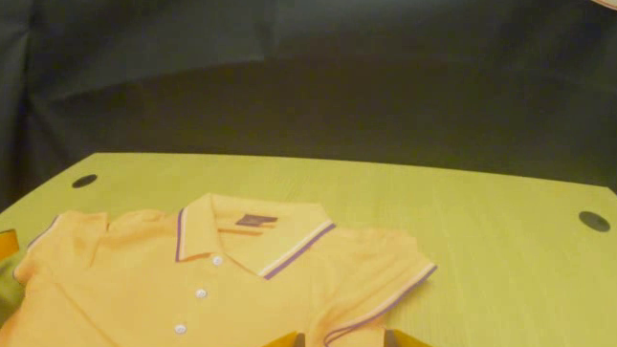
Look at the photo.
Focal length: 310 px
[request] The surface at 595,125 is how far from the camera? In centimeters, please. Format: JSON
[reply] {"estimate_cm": 34.6}
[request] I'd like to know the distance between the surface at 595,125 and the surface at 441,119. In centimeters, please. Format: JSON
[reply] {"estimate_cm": 29.4}
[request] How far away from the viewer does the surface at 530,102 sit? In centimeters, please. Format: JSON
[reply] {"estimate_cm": 37.6}
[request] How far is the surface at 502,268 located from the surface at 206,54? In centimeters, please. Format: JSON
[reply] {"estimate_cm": 54.8}
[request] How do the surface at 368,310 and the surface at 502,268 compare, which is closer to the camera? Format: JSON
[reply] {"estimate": "surface at 368,310"}
